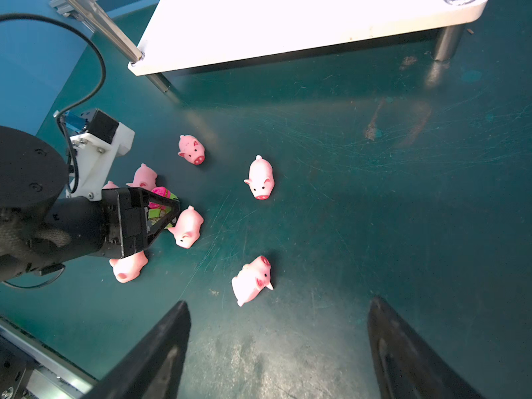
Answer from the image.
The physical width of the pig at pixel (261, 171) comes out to 33 millimetres.
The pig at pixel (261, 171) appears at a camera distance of 273 millimetres.
